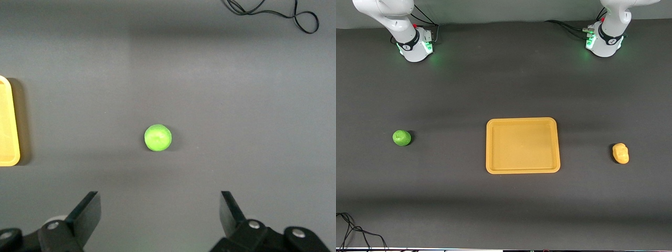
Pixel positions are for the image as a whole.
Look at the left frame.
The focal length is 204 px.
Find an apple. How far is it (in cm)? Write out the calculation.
Location: (158, 138)
Opposite edges: (144, 137), (171, 137)
Size in the image = 171 - 144 = 27 px
Actual size: about 7.4 cm
Distance from the camera = focal length * actual size / size in the image = 204 * 7.4 / 27 = 55.9 cm
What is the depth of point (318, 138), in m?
0.60
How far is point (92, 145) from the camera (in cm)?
59.8
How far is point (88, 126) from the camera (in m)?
0.59
